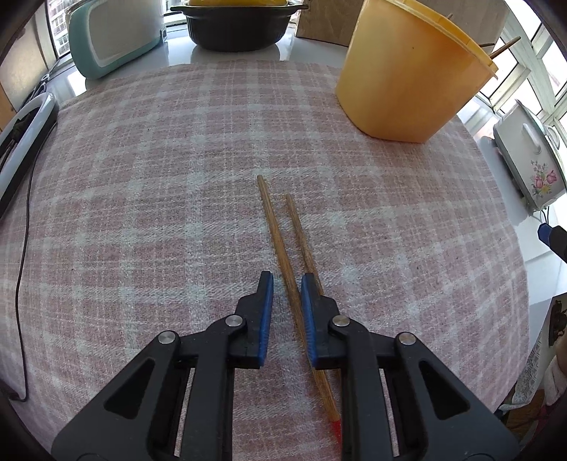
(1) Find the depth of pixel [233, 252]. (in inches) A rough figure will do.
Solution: roughly 5 in
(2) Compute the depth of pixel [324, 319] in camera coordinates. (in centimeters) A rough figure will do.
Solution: roughly 8 cm
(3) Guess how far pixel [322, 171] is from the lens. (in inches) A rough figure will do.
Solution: roughly 7 in
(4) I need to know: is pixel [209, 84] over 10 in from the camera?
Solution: no
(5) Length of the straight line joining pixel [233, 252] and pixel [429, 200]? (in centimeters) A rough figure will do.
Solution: roughly 18 cm
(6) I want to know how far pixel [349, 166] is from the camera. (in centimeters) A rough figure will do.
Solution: roughly 17 cm
